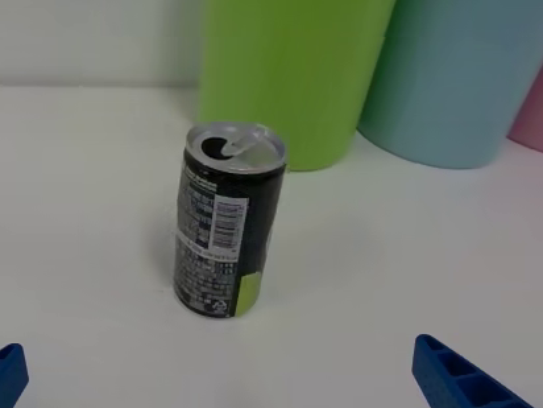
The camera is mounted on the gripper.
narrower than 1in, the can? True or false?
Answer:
false
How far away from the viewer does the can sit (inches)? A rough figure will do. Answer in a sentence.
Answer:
From the lens, the can is about 10in away.
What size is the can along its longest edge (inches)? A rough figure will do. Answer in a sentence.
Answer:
The estimate for the length of the can is 4in.
